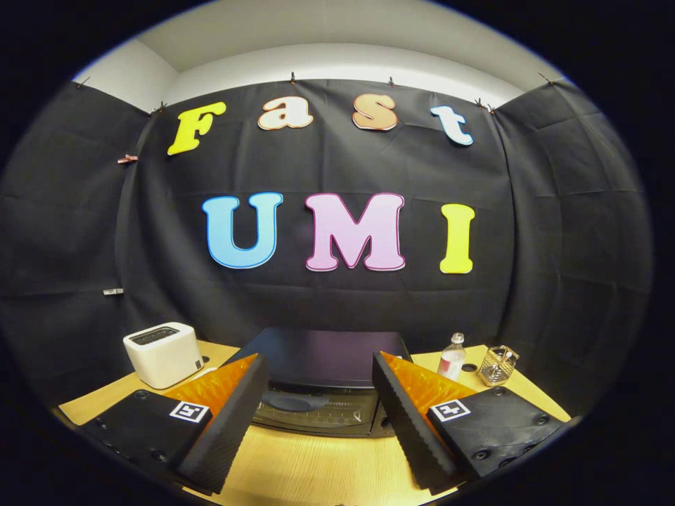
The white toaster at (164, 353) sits 39 centimetres from the camera.
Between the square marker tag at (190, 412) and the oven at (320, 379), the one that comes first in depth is the square marker tag.
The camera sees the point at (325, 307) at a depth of 81 centimetres.
